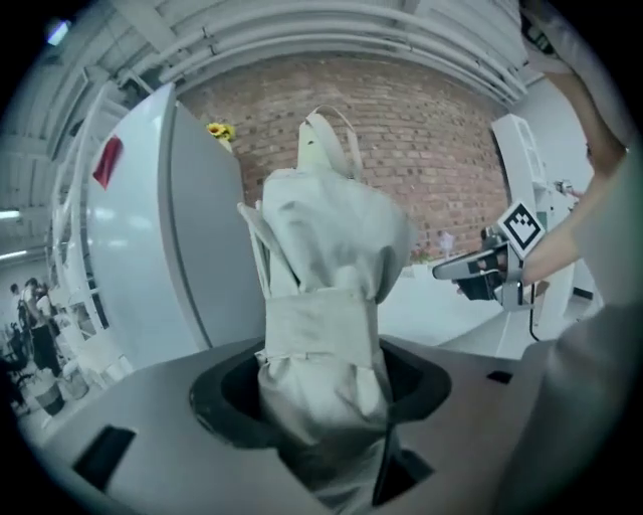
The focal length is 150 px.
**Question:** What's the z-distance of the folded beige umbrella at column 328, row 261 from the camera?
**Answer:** 8 centimeters

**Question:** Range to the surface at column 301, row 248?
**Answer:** 8 centimeters

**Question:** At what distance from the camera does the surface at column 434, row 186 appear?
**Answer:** 84 centimeters

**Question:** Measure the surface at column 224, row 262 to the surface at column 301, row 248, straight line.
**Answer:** 53 centimeters

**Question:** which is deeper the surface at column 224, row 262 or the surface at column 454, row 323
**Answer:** the surface at column 224, row 262

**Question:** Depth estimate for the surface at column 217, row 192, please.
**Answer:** 49 centimeters

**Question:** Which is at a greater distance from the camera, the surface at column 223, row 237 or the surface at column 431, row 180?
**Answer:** the surface at column 431, row 180

